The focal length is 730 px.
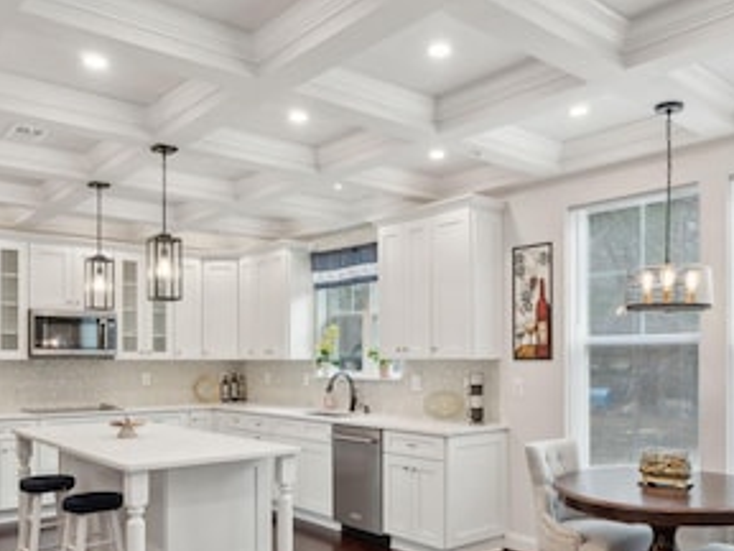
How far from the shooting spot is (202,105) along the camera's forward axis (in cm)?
383

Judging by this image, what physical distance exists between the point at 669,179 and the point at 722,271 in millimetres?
611

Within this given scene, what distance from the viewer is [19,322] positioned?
252 inches

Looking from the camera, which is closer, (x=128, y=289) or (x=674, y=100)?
(x=674, y=100)

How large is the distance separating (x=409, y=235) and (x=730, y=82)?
246cm

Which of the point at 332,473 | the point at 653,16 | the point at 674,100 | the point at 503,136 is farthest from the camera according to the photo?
the point at 332,473

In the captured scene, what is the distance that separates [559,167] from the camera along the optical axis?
16.1ft

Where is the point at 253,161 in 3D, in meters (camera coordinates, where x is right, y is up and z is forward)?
(-0.73, 0.71, 4.86)

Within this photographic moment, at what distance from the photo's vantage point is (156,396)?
749 centimetres

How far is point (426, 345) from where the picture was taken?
5437 millimetres

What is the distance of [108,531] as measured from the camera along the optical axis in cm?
410

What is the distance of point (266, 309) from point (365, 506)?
8.59 ft

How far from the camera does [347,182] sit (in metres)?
5.19

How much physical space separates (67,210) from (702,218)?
476 centimetres

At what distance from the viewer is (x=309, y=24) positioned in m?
3.06

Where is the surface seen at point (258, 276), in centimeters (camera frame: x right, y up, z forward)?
(-108, -5, 739)

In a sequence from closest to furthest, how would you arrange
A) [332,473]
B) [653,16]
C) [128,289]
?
[653,16] → [332,473] → [128,289]

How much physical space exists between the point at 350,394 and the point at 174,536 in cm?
312

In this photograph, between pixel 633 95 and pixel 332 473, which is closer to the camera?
pixel 633 95

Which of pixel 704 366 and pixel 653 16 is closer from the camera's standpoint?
pixel 653 16

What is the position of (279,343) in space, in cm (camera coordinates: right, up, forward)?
(-85, -68, 707)

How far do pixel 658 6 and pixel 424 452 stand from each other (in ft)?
9.96

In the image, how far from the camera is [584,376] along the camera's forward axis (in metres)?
4.83
